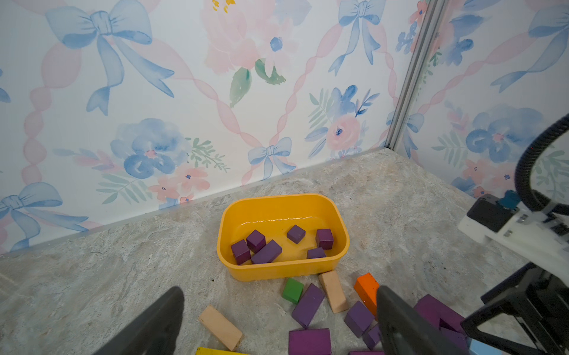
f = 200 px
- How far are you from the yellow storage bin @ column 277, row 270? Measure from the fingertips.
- Looks like 26.6cm.
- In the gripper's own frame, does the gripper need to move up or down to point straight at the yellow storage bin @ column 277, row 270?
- It's down in the gripper's frame.
